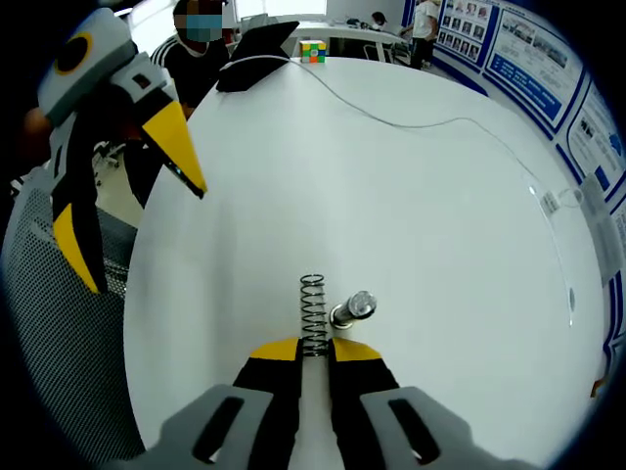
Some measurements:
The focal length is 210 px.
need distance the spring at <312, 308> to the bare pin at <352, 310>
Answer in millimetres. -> I get 61 millimetres.
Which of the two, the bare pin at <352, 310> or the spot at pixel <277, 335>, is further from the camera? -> The spot at pixel <277, 335> is further.
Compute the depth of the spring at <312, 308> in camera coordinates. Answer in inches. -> The camera is 5.1 inches from the spring at <312, 308>.
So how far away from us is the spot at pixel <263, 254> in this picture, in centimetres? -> It's 14.6 centimetres away.
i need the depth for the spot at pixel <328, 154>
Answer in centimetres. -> About 19.3 centimetres.
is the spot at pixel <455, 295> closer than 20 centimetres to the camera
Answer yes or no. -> Yes.
